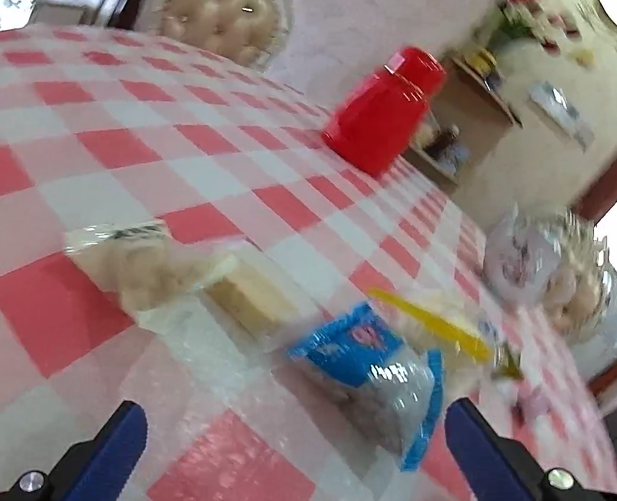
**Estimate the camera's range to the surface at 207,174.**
29.3 cm from the camera.

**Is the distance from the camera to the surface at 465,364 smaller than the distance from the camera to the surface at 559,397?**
yes

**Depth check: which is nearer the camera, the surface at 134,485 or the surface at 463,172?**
That would be the surface at 134,485.

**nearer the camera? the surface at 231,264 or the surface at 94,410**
I'd say the surface at 94,410.

